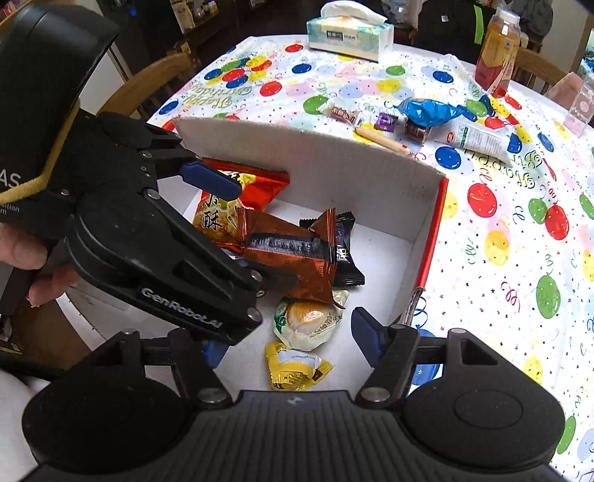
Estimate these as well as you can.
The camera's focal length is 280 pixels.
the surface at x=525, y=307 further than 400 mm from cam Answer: no
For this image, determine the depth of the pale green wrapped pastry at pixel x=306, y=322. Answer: around 218 mm
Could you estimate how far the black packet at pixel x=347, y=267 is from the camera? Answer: around 239 mm
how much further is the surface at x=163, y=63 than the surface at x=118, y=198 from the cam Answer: around 473 mm
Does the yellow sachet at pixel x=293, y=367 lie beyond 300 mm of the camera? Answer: no
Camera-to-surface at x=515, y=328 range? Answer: around 212 mm
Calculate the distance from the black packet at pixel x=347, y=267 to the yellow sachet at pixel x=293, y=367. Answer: around 97 mm
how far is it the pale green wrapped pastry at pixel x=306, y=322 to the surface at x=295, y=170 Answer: around 141 mm
